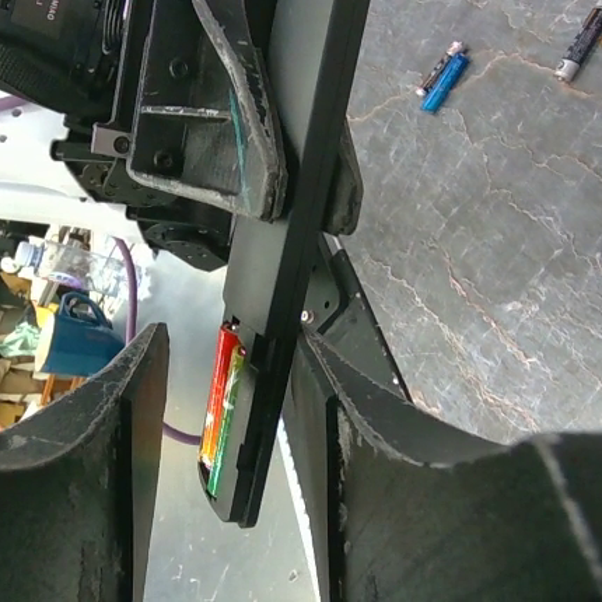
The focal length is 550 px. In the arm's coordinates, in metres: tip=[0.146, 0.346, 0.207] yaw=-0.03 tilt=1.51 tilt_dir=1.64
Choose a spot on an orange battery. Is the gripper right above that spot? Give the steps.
Orange battery: pixel (227, 342)
Where the gripper would land: (232, 335)
Gap right in the picture ≈ -0.003 m
Gap up in the picture ≈ -0.001 m
Picture right, in the arm's axes = (cos(yaw), sin(yaw)) = (cos(-0.03), sin(-0.03)) = (1.000, -0.030)
Picture up, in the arm's axes = (-sin(yaw), cos(yaw)) = (0.030, 1.000)
Move = gap right × picture right + gap up × picture up = -0.003 × (1.000, -0.030) + (-0.001) × (0.030, 1.000) = (-0.003, -0.001) m
New position = tip + move = (0.146, 0.346) + (-0.003, -0.001) = (0.143, 0.345) m
Distance to move = √((-0.003)² + (-0.001)²) = 0.003 m
Lined up (within 0.02 m)? 0.003 < 0.02, so yes
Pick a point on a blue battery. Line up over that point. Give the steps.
Blue battery: pixel (457, 63)
Where the gripper would land: (232, 335)
Gap right in the picture ≈ -0.001 m
Gap up in the picture ≈ 0.250 m
Picture right, in the arm's axes = (cos(yaw), sin(yaw)) = (cos(-0.03), sin(-0.03)) = (1.000, -0.030)
Picture up, in the arm's axes = (-sin(yaw), cos(yaw)) = (0.030, 1.000)
Move = gap right × picture right + gap up × picture up = -0.001 × (1.000, -0.030) + 0.250 × (0.030, 1.000) = (0.006, 0.250) m
New position = tip + move = (0.146, 0.346) + (0.006, 0.250) = (0.152, 0.596) m
Distance to move = √(0.006² + 0.250²) = 0.250 m
Lined up already (within 0.02 m)? 0.250 ≥ 0.02, so no
